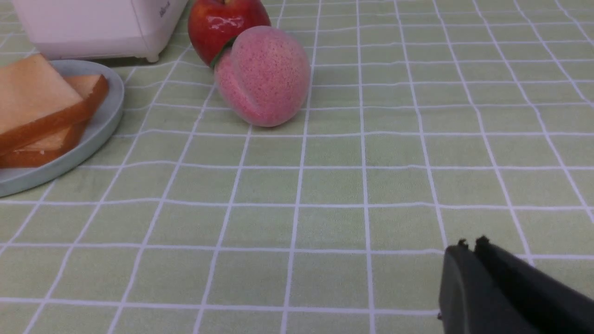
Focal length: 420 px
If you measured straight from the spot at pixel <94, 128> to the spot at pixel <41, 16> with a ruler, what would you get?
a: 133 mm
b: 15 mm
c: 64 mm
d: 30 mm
a
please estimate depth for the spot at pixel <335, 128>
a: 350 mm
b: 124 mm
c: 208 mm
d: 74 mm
a
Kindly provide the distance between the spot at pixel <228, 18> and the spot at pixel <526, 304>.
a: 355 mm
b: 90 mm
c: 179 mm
a
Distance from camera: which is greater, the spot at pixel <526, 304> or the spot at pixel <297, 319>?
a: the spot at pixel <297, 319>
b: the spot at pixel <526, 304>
a
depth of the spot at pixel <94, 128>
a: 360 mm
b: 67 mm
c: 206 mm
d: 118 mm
a
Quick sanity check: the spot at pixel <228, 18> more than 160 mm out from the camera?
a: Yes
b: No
a
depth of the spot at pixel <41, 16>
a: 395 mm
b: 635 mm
a
